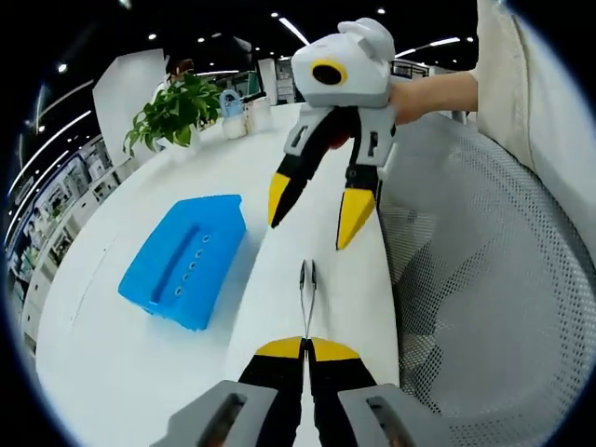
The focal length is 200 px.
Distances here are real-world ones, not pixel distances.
What is the distance between the spot at (168,227) and the spot at (437,197), measured point to point?
around 14.1 in
What is the distance between the spot at (261,241) and the spot at (182,184), measured point to point?
around 13.7 in
What is the distance between the spot at (390,185) and the spot at (206,237), measured point to point?
around 11.2 in
